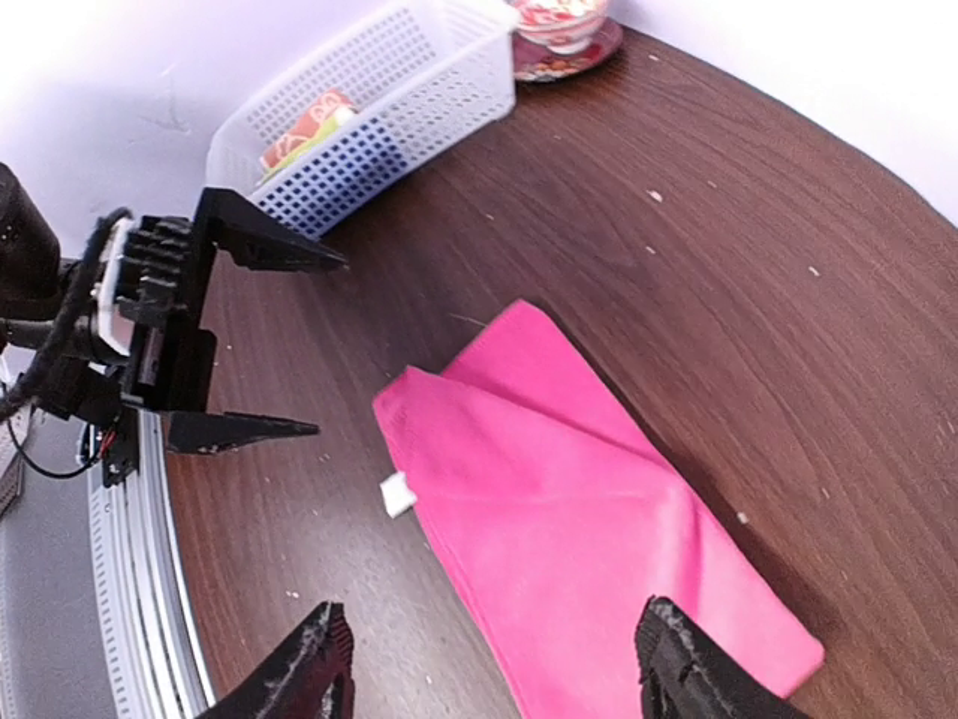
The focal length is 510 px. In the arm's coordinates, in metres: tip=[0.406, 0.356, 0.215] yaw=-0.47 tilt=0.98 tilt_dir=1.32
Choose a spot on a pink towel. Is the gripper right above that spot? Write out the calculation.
Pink towel: pixel (557, 520)
Spot straight below the gripper: (604, 622)
Error right in the image ≈ -0.022 m
Error up in the image ≈ 0.062 m
Image right, in the arm's axes = (cos(yaw), sin(yaw)) = (cos(-0.47), sin(-0.47)) = (0.892, -0.453)
Image up, in the arm's axes = (-sin(yaw), cos(yaw)) = (0.453, 0.892)
Move = error right · image right + error up · image up = -0.022 · (0.892, -0.453) + 0.062 · (0.453, 0.892) = (0.008, 0.065) m
New position = tip + move = (0.406, 0.356) + (0.008, 0.065) = (0.414, 0.421) m
Length of the move = √(0.008² + 0.065²) = 0.065 m
Lined up (within 0.02 m)? 0.065 ≥ 0.02, so no
